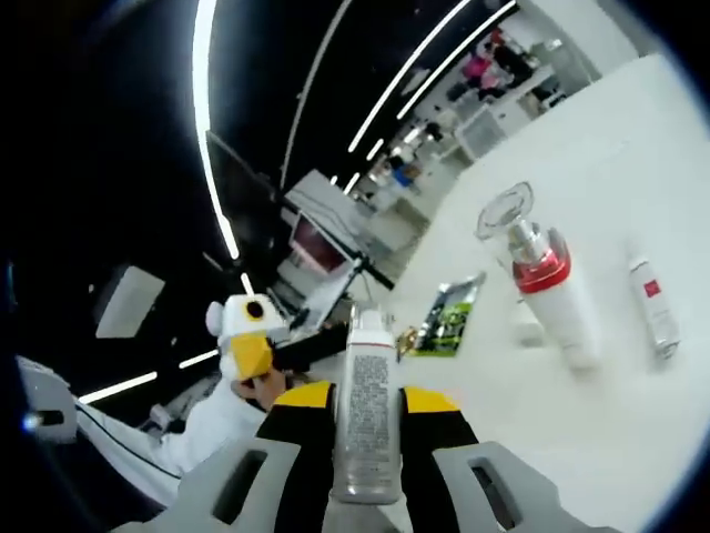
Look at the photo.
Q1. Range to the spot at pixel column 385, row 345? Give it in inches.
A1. 4.4

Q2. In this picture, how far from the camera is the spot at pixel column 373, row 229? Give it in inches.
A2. 144.5

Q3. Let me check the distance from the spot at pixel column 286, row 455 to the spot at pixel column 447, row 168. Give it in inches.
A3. 104.9

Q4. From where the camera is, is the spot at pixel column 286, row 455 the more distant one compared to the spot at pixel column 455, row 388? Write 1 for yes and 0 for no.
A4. 0

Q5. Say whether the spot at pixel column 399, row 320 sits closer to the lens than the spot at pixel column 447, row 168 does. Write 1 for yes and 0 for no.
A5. 1

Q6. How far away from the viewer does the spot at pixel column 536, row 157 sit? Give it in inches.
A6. 17.1

